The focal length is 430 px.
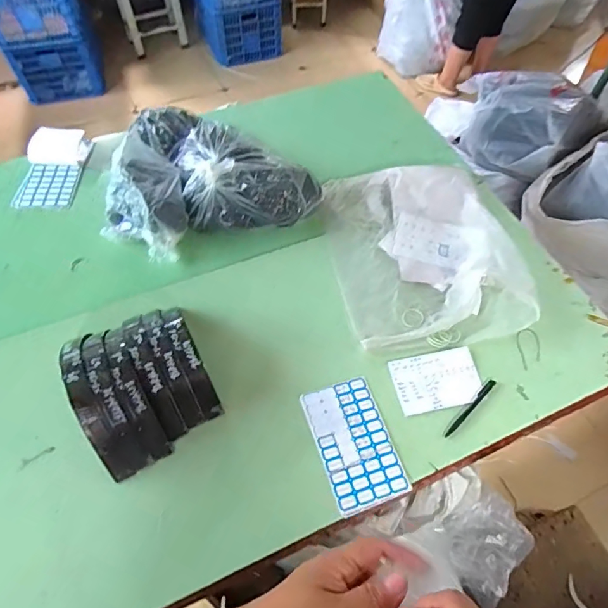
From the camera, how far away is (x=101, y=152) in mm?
1093

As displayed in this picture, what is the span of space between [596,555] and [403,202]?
1087 millimetres

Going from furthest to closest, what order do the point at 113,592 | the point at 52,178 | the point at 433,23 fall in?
the point at 433,23, the point at 52,178, the point at 113,592

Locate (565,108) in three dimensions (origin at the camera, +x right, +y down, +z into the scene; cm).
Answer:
(87.0, -64.9, 144.3)

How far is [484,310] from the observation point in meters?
0.85

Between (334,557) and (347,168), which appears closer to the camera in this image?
(334,557)

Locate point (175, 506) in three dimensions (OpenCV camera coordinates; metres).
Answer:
(-0.206, 0.324, 0.693)

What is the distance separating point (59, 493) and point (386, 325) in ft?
2.02

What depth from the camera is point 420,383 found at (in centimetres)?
78.6

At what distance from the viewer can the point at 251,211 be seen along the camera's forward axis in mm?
887

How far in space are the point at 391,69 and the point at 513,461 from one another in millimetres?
2150

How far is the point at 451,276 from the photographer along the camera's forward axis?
0.90 meters

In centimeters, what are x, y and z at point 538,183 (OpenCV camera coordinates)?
(82.1, -42.3, 152.3)

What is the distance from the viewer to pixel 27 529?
2.103 ft

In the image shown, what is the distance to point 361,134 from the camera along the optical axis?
3.929 feet

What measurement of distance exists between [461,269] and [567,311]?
220mm

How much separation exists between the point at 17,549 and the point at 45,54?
2.28 metres

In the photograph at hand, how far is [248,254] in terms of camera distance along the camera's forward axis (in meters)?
0.93

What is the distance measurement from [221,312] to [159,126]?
46.8 centimetres

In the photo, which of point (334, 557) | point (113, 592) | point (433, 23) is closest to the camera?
point (334, 557)

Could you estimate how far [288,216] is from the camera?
919 millimetres

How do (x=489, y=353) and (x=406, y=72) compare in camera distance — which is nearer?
(x=489, y=353)

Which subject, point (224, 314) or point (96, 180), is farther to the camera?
point (96, 180)
